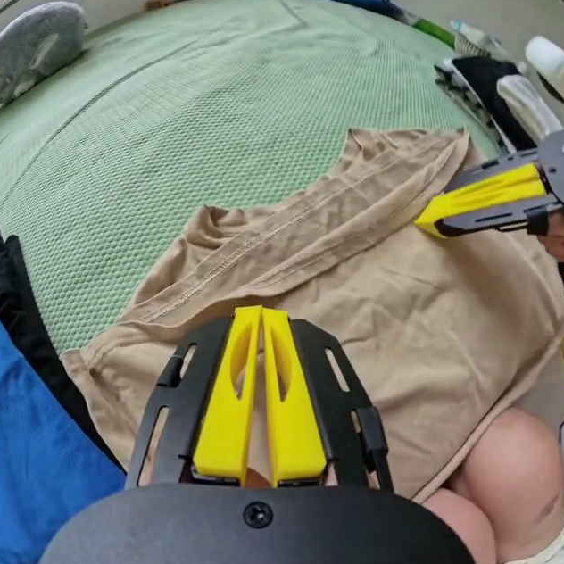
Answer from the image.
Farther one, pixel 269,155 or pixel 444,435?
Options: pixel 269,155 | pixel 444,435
pixel 269,155
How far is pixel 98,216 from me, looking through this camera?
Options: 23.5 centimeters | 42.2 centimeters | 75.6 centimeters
23.5 centimeters
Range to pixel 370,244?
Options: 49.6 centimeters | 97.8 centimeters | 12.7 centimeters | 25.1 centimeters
25.1 centimeters
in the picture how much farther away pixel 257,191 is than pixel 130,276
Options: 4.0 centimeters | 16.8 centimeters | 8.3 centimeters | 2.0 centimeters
4.0 centimeters
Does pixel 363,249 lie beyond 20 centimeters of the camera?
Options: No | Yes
Yes
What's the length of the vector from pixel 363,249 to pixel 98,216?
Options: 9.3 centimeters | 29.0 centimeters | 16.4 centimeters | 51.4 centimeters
29.0 centimeters
